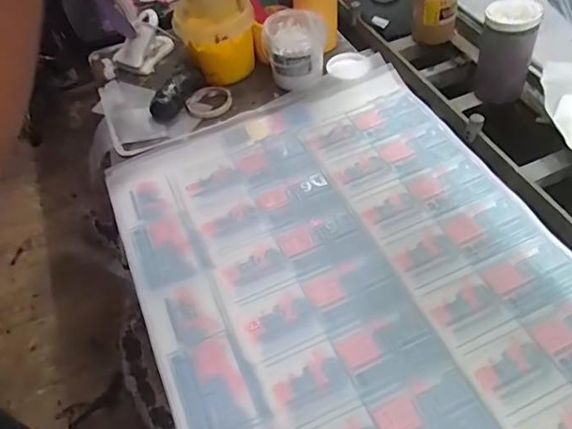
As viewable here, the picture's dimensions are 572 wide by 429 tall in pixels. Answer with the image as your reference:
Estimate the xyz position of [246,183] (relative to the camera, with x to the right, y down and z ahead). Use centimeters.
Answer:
(-6.9, -5.4, 87.1)

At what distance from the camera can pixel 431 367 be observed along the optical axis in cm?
64.6

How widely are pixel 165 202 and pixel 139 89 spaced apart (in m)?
0.38

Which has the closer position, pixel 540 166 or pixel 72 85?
pixel 540 166

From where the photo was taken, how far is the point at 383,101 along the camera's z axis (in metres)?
1.00

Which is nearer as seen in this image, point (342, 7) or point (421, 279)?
point (421, 279)

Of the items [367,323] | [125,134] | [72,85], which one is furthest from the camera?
[72,85]

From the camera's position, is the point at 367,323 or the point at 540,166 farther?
the point at 540,166

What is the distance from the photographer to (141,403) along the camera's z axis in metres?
1.48

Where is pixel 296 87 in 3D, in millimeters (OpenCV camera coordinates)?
(23, -267, 1039)

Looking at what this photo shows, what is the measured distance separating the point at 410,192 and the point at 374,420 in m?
0.39

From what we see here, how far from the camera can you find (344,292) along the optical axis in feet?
2.39

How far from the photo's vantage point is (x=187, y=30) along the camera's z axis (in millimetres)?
1045

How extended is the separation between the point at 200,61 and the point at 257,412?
2.318 feet

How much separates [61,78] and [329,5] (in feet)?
5.90

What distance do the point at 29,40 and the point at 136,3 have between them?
692mm

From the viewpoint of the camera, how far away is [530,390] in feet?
2.01

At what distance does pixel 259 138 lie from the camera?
95.6 centimetres

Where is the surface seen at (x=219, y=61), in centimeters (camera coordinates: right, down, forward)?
(-13.7, -31.3, 101.6)

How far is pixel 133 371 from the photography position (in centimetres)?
154.8

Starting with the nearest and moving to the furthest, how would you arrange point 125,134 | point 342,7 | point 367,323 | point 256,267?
point 367,323
point 256,267
point 125,134
point 342,7

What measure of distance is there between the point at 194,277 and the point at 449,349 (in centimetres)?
38.1

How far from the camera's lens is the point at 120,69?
3.727ft
